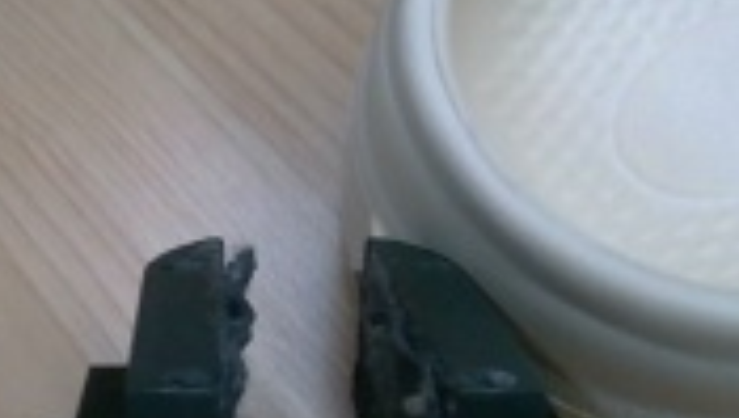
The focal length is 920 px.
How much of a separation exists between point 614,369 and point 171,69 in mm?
94

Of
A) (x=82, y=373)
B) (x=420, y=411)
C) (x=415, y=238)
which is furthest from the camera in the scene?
(x=82, y=373)

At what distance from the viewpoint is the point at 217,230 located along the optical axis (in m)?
0.14

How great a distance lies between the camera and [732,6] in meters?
0.14

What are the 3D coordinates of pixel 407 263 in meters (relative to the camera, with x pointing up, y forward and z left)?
(-0.006, 0.099, -0.004)

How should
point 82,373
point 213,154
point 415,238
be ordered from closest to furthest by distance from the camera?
point 415,238, point 82,373, point 213,154

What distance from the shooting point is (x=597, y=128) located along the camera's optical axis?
0.13 metres

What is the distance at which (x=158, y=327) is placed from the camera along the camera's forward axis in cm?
8.4

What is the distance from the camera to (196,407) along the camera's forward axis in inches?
2.93

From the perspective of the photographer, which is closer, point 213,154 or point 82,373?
point 82,373

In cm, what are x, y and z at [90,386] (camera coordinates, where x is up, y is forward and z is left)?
(-1.7, 8.3, 2.6)

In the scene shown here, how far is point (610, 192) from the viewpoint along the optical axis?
12.2 cm

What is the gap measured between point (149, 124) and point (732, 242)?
8.9 cm

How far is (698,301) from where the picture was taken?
9.4 centimetres

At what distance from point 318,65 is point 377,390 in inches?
3.16

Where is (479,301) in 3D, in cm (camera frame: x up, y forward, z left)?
(-0.9, 9.1, -1.0)

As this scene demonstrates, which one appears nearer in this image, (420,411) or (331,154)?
(420,411)

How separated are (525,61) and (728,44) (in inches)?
1.11

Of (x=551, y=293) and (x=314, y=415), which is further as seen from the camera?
(x=314, y=415)

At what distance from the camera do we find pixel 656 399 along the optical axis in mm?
100

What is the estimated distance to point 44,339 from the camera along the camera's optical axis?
13.1cm

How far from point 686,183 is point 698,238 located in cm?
1.0

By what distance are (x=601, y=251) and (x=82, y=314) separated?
7.7 centimetres
